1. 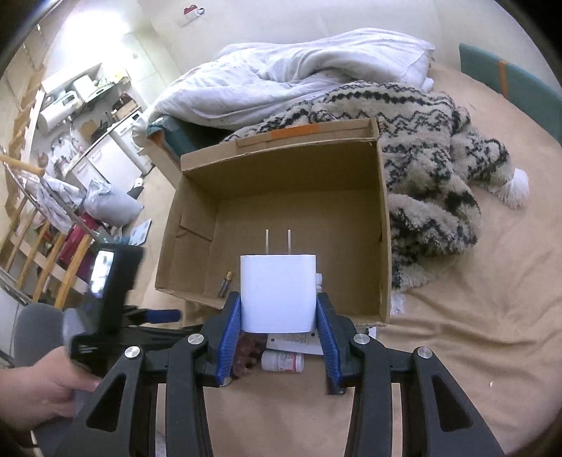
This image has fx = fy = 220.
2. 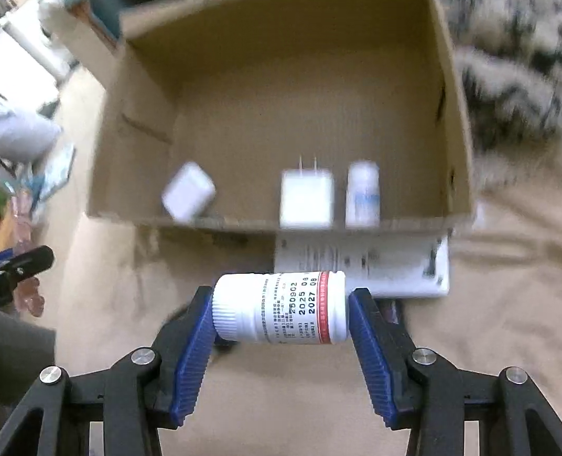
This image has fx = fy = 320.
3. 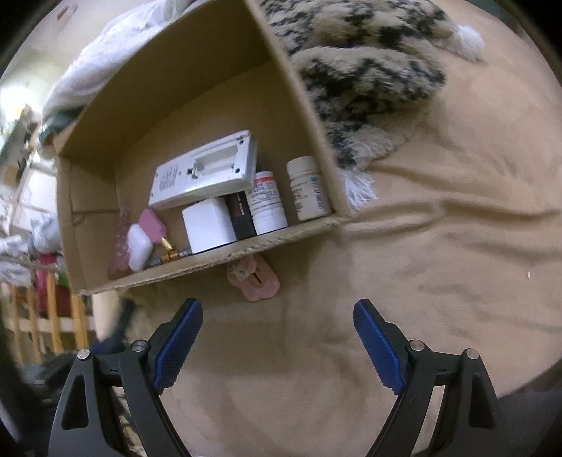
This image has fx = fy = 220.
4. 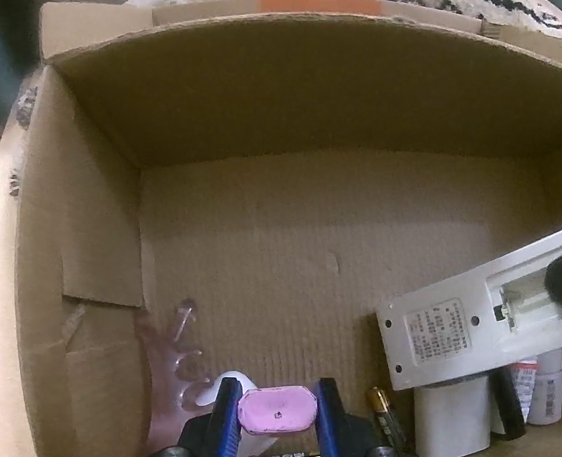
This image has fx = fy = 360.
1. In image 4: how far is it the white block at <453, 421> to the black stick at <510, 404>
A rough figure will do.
0.03 metres
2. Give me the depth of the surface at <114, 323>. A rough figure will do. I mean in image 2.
0.29 metres
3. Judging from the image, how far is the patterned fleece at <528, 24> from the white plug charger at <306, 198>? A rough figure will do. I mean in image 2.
0.26 metres
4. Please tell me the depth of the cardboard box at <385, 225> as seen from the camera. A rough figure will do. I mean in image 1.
0.18 metres
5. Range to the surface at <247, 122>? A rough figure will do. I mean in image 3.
0.18 metres
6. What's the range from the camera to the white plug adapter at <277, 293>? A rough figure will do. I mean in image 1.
0.11 metres
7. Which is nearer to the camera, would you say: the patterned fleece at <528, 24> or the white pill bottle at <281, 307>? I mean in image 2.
The white pill bottle
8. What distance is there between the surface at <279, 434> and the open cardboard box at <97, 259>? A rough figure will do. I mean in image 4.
0.10 metres
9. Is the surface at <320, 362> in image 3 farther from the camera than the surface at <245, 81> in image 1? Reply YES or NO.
NO
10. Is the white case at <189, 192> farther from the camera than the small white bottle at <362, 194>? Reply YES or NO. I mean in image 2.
YES
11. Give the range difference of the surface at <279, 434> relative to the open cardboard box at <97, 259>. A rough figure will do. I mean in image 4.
-0.03 metres
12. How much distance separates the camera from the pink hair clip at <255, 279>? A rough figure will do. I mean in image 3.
0.17 metres
